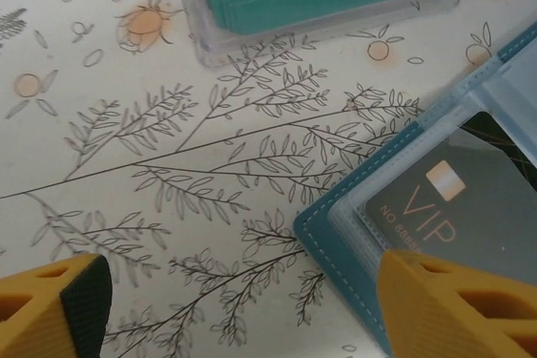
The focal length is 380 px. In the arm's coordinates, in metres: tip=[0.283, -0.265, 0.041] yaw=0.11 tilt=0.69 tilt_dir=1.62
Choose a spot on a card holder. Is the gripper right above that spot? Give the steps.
Card holder: at (335, 231)
Where the gripper would land: (238, 259)
Offset right in the picture ~ 0.032 m
Offset up in the picture ~ 0.009 m
Picture right, in the arm's axes = (cos(yaw), sin(yaw)) = (cos(0.11), sin(0.11)) = (0.994, 0.110)
Picture up, in the arm's axes = (-sin(yaw), cos(yaw)) = (-0.110, 0.994)
Move = offset right * picture right + offset up * picture up = 0.032 * (0.994, 0.110) + 0.009 * (-0.110, 0.994) = (0.031, 0.012) m
New position = tip + move = (0.283, -0.265) + (0.031, 0.012) = (0.314, -0.253) m
Distance to move = sqrt(0.031**2 + 0.012**2) = 0.033 m
Lined up (within 0.02 m)? 0.033 >= 0.02, so no
